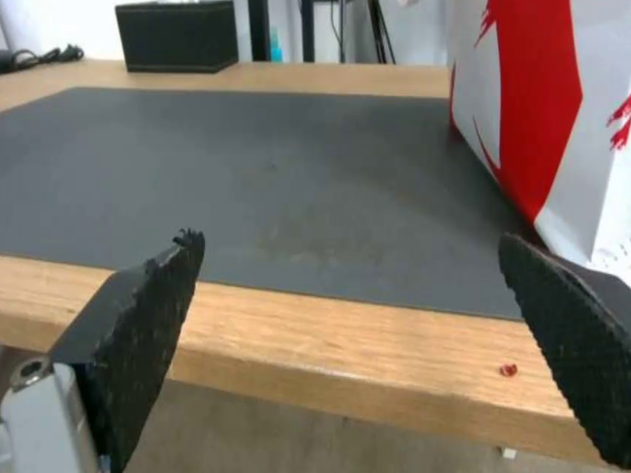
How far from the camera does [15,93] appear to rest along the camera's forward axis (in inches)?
26.57

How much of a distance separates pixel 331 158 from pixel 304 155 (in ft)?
0.108

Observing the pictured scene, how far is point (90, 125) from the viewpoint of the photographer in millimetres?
526

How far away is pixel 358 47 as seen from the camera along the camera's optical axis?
2817 mm

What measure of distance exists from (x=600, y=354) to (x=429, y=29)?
3101mm

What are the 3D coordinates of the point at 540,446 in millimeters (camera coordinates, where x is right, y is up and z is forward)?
(120, -84, 185)

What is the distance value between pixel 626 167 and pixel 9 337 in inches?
16.09

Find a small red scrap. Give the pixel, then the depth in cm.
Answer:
(509, 368), 20.1 cm

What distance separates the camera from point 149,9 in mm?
714

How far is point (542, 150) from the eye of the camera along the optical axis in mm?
232

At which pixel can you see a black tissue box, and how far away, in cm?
[178, 25], 71.3 cm

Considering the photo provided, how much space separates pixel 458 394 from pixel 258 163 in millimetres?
286

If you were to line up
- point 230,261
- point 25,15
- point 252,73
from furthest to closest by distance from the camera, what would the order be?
point 25,15 > point 252,73 > point 230,261

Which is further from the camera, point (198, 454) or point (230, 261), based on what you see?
point (198, 454)

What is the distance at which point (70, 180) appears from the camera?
0.397 metres

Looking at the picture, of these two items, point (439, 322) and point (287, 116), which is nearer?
point (439, 322)

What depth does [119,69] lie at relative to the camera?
0.798 meters

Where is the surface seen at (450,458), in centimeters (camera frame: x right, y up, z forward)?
(38.1, -46.9, 98.9)

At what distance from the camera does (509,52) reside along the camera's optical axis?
249mm
